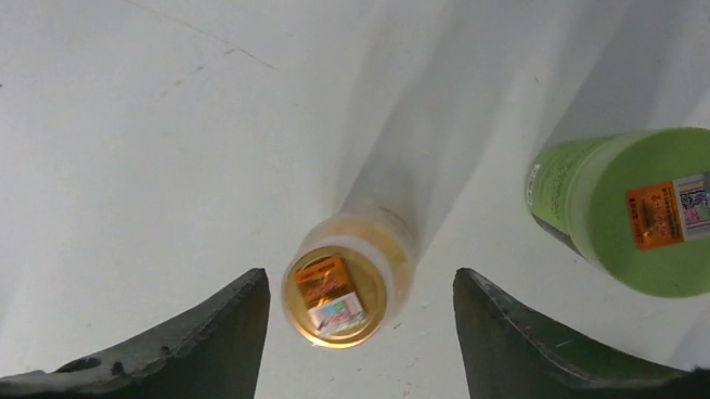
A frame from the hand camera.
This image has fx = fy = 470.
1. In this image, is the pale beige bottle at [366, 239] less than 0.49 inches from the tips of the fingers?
nope
